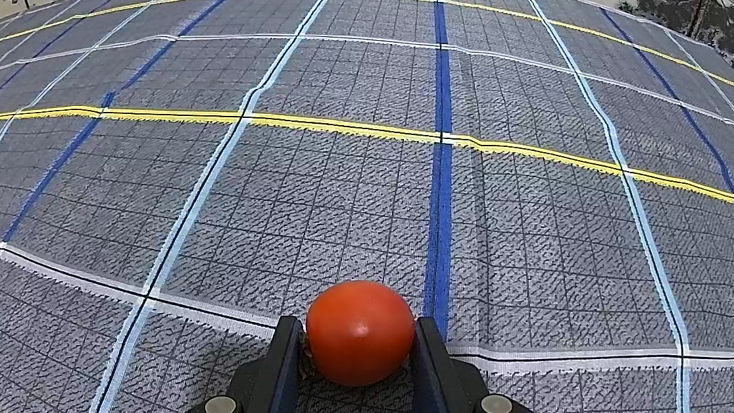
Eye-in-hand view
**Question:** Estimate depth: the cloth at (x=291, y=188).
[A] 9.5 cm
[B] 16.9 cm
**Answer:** [B] 16.9 cm

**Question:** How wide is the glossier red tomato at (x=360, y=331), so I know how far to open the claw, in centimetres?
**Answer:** 2.9 cm

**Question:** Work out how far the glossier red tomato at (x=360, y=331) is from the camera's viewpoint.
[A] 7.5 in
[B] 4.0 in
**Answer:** [B] 4.0 in

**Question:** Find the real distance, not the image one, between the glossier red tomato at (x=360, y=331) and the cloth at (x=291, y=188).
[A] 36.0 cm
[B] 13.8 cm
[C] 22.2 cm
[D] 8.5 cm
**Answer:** [D] 8.5 cm

